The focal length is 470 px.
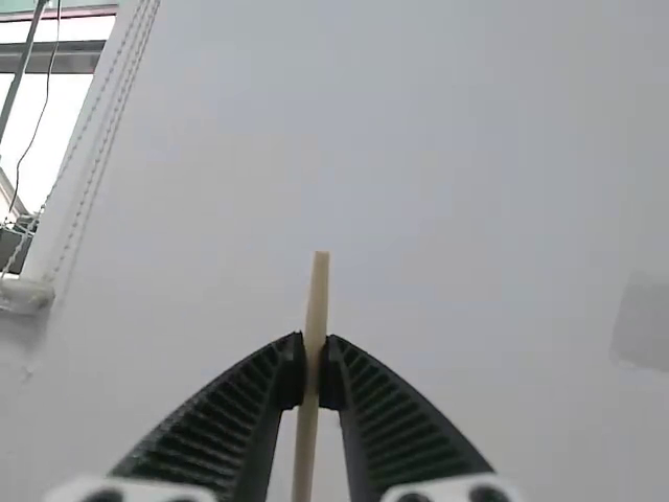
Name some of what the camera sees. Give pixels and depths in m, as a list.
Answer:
- white wall (418,158): 0.381 m

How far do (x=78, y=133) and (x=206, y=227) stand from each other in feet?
0.528

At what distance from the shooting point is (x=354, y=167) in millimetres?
390

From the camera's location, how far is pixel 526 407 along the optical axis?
13.33 inches

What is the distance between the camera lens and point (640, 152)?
0.351 metres

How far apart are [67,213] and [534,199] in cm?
40.3

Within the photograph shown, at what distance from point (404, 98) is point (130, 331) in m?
0.304

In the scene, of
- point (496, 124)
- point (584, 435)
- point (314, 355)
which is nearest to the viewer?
point (314, 355)

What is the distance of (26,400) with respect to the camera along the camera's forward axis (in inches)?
16.21

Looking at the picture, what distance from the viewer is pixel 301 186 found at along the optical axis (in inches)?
15.60

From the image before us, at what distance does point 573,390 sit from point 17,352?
0.462 metres

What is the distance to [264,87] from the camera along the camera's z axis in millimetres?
419

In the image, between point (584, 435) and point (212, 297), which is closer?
point (584, 435)

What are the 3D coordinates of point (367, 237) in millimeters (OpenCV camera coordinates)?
(18, -11, 377)

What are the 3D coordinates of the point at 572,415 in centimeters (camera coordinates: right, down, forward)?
(15.9, 11.5, 33.2)

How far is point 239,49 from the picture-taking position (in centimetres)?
43.0

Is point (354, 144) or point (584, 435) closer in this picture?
point (584, 435)

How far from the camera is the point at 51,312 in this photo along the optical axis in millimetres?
419
